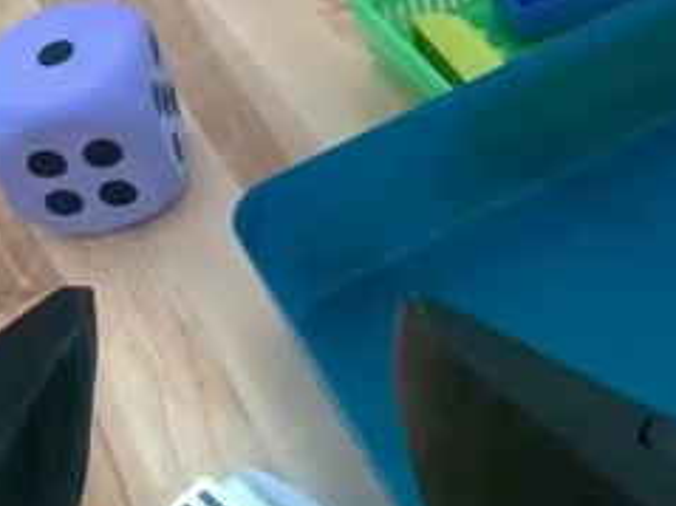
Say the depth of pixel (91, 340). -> 9.8 cm from the camera.
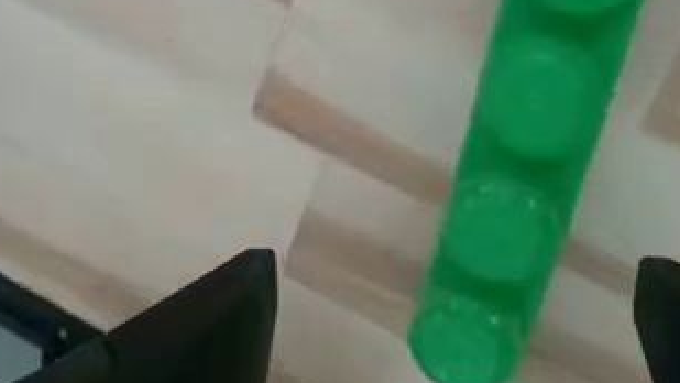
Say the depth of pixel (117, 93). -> 22.8 cm from the camera.
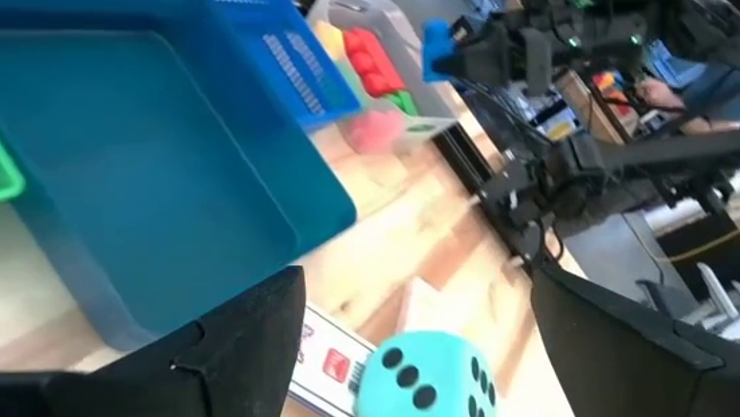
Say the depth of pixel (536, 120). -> 308.2 cm from the camera.
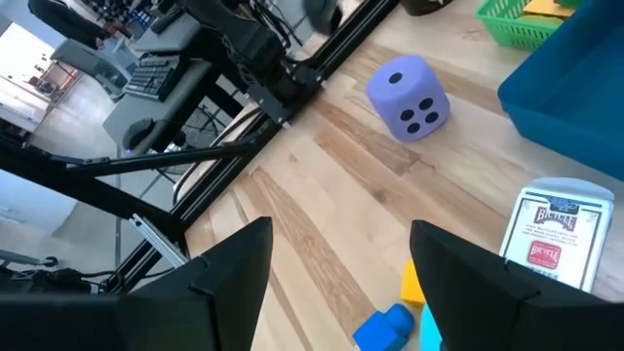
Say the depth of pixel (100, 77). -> 321.2 cm from the camera.
